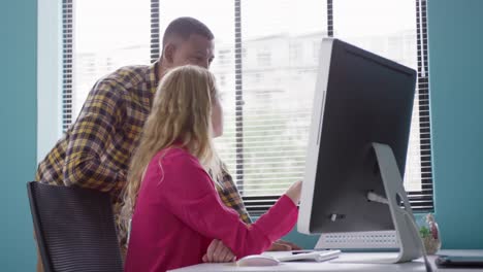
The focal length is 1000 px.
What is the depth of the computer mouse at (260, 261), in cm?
257.2
